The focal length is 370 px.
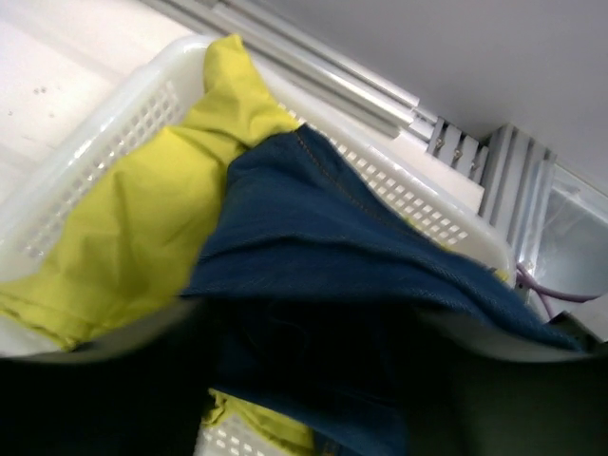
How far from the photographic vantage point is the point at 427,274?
113 mm

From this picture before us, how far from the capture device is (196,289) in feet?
0.379

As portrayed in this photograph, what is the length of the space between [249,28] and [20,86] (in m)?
0.226

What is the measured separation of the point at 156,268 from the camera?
28.4cm

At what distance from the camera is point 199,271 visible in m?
0.130

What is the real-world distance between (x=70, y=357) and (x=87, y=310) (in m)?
0.186

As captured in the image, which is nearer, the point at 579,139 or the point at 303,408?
the point at 303,408

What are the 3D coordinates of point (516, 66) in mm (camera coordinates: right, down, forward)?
(247, -193, 433)

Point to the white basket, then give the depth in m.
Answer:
[115,124], 0.257 m

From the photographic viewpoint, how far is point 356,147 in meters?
0.315

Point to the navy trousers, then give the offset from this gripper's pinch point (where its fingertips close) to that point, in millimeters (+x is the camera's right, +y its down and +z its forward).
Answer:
[313,238], offset (4, -15, -22)

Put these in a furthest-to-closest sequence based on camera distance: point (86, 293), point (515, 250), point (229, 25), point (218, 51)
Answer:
point (515, 250) → point (229, 25) → point (218, 51) → point (86, 293)

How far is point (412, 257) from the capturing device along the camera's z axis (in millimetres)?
116

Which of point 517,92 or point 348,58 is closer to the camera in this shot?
point 348,58

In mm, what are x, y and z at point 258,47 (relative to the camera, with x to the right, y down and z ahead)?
(-53, -200, 403)

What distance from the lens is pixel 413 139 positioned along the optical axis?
1.590 feet

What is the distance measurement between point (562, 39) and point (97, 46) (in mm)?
482

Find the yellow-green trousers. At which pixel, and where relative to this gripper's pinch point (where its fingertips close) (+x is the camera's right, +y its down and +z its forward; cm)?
[134,229], offset (-12.4, -1.9, 11.9)

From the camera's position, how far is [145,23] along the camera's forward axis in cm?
39.5
